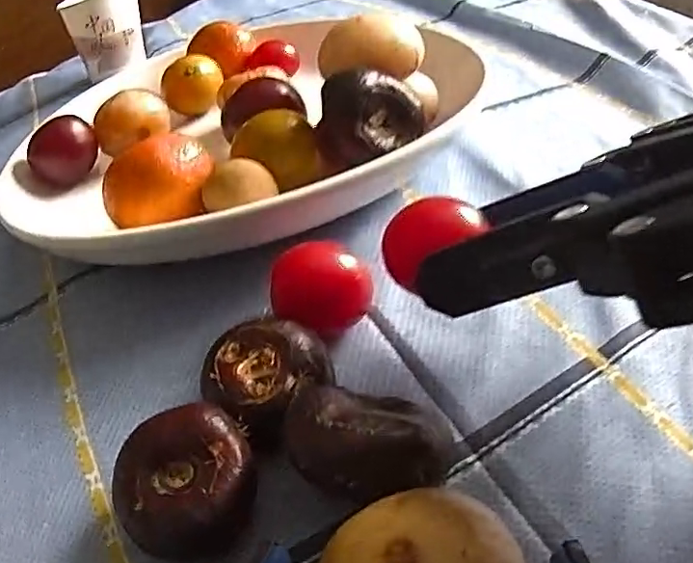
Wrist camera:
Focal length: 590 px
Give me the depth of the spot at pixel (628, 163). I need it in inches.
6.0
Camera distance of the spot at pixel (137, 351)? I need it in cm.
20.8
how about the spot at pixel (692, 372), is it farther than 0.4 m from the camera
No.
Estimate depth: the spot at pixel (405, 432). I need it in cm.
13.0
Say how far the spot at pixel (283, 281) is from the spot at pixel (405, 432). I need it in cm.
7.4
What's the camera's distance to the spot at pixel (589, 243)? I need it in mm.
114
